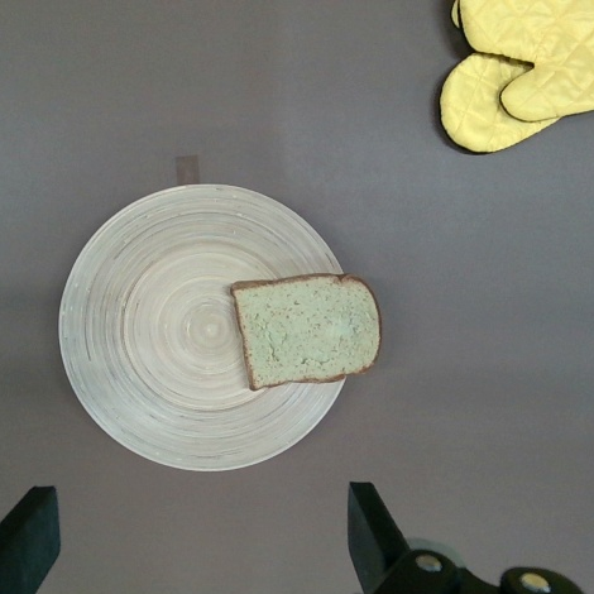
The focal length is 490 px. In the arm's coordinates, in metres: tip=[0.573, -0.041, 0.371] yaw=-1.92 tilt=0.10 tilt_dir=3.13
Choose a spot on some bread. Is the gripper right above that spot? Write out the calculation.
Bread: pixel (310, 327)
Going straight down, the gripper lands at: (216, 305)
Gap right in the image ≈ 0.095 m
Gap up in the image ≈ -0.018 m
Image right, in the arm's axes = (cos(yaw), sin(yaw)) = (cos(-1.92), sin(-1.92)) = (-0.342, -0.940)
Image up, in the arm's axes = (-sin(yaw), cos(yaw)) = (0.940, -0.342)
Move = gap right * image right + gap up * image up = 0.095 * (-0.342, -0.940) + (-0.018) * (0.940, -0.342) = (-0.049, -0.083) m
Target = tip + move = (0.573, -0.041) + (-0.049, -0.083) = (0.524, -0.124) m
Length of the move = sqrt((-0.049)^2 + (-0.083)^2) = 0.096 m
Lined up (within 0.02 m)? 0.096 >= 0.02, so no
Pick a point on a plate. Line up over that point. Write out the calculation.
Plate: pixel (149, 338)
Going straight down, the gripper lands at: (216, 305)
Gap right in the image ≈ -0.073 m
Gap up in the image ≈ -0.033 m
Image right, in the arm's axes = (cos(yaw), sin(yaw)) = (cos(-1.92), sin(-1.92)) = (-0.342, -0.940)
Image up, in the arm's axes = (-sin(yaw), cos(yaw)) = (0.940, -0.342)
Move = gap right * image right + gap up * image up = -0.073 * (-0.342, -0.940) + (-0.033) * (0.940, -0.342) = (-0.006, 0.080) m
Target = tip + move = (0.573, -0.041) + (-0.006, 0.080) = (0.567, 0.039) m
Length of the move = sqrt((-0.006)^2 + 0.080^2) = 0.080 m
Lined up to begin with (within 0.02 m)? 0.080 >= 0.02, so no
